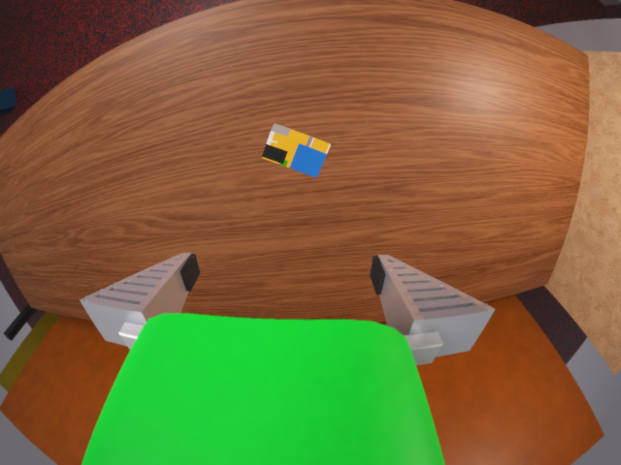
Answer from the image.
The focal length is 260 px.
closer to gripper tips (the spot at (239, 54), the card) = the card
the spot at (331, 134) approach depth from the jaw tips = 27.3 centimeters
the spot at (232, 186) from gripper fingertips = 29.7 centimeters
